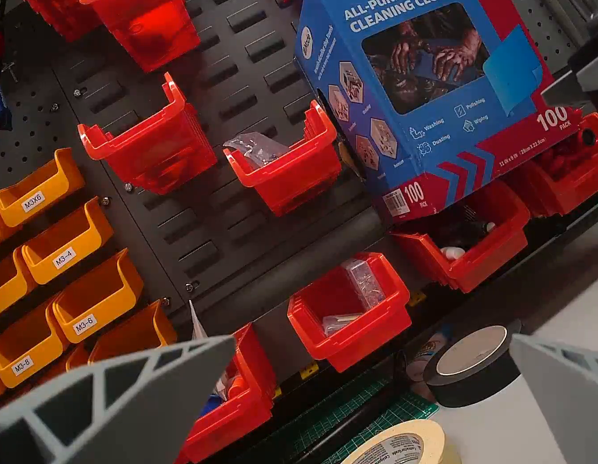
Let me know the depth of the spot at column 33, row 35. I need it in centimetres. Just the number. 60
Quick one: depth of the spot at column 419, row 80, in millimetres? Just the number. 362
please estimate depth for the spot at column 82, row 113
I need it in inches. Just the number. 23
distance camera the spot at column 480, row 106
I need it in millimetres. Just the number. 366
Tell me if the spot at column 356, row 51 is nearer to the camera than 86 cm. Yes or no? Yes.
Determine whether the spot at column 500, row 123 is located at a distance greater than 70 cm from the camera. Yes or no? No.
